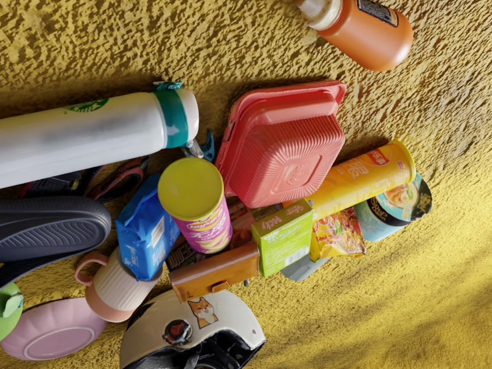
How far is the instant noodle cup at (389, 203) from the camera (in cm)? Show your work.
Opposite edges: (360, 226), (430, 190)
Physical size across the view ≈ 13.7 cm
Size in pixels = sqrt((430 - 360)^2 + (226 - 190)^2) = 79 px
Focal length ≈ 530 px
Distance from the camera = focal length * physical size / size in pixels = 530 * 13.7 / 79 = 91.9 cm
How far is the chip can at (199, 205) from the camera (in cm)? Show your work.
Opposite edges: (171, 163), (228, 245)
Physical size across the view ≈ 12.4 cm
Size in pixels = sqrt((228 - 171)^2 + (245 - 163)^2) = 100 px
Distance from the camera = focal length * physical size / size in pixels = 530 * 12.4 / 100 = 65.7 cm
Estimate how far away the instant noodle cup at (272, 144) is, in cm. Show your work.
Opposite edges: (221, 143), (344, 143)
Physical size across the view ≈ 15.8 cm
Size in pixels = 344 - 221 = 123 px
Distance from the camera = focal length * physical size / size in pixels = 530 * 15.8 / 123 = 68.1 cm
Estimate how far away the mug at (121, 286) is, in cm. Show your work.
Opposite edges: (159, 268), (121, 321)
Physical size across the view ≈ 9.8 cm
Size in pixels = sqrt((159 - 121)^2 + (321 - 268)^2) = 65 px
Distance from the camera = focal length * physical size / size in pixels = 530 * 9.8 / 65 = 79.9 cm
